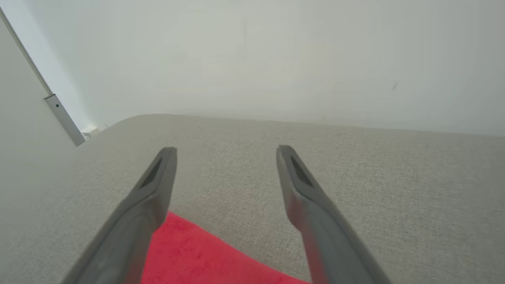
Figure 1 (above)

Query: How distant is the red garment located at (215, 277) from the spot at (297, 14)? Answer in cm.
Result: 45.1 cm
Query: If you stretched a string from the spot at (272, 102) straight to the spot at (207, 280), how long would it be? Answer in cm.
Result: 45.9 cm
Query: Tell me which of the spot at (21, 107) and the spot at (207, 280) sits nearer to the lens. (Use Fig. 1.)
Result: the spot at (207, 280)
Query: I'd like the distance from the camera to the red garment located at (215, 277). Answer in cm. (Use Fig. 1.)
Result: 17.1 cm
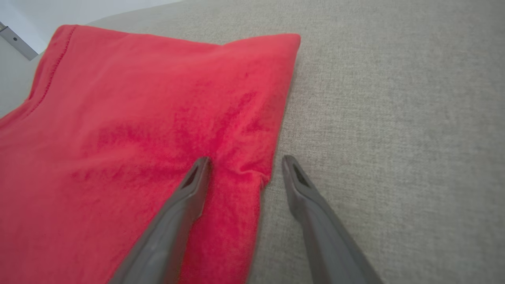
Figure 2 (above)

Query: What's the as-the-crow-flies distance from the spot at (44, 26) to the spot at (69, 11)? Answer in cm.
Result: 18.1 cm
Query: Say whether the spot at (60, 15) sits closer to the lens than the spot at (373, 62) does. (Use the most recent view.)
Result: no
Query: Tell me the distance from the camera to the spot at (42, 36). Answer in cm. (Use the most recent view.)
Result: 70.7 cm
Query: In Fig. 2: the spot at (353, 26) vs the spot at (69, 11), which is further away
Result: the spot at (69, 11)
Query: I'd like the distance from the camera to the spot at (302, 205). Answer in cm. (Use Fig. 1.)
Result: 8.1 cm
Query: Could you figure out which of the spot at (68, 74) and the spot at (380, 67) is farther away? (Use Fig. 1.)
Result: the spot at (68, 74)
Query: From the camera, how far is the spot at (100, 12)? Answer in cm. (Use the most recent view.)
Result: 58.4 cm
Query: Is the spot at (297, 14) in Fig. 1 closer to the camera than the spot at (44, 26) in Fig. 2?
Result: yes
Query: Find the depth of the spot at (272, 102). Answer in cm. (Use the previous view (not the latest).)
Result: 58.2 cm
